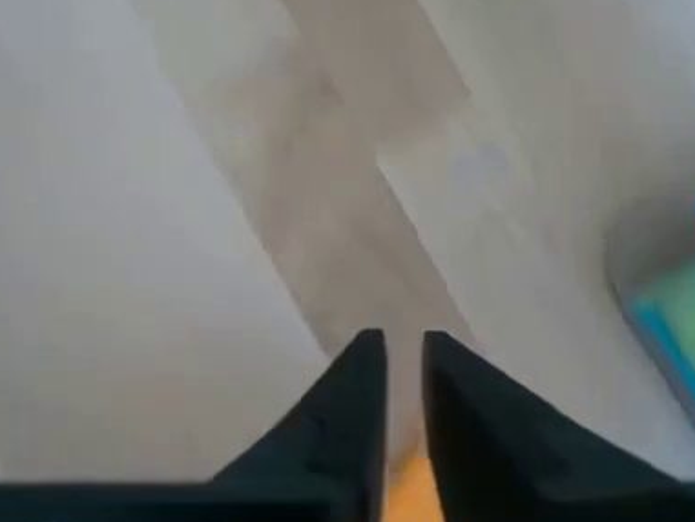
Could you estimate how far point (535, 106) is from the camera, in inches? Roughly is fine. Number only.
9

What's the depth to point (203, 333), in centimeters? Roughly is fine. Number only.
18

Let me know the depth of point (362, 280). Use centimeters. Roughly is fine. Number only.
20

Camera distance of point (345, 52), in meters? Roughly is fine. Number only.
0.21

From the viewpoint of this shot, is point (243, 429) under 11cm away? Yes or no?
no

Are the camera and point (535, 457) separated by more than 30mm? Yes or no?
yes

